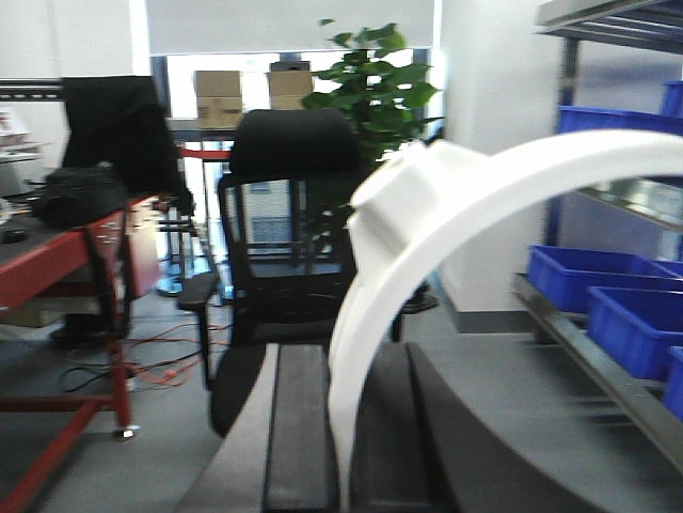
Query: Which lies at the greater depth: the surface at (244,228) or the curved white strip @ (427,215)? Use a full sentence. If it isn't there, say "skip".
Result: Of the surface at (244,228) and the curved white strip @ (427,215), the camera is farther from the surface at (244,228).
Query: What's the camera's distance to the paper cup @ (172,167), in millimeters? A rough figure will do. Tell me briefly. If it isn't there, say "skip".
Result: skip
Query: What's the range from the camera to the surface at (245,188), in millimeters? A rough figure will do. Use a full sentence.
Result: Seen from the camera, the surface at (245,188) lies at a depth of 1581mm.
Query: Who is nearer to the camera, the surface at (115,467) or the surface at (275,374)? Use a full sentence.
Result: Checking the surface at (115,467) against the surface at (275,374), the one with less depth is the surface at (275,374).
